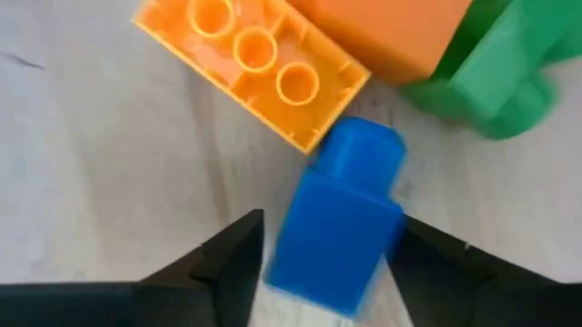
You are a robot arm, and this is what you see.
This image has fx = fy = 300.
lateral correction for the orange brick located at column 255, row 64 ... left
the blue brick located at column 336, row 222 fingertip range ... 1.1 in
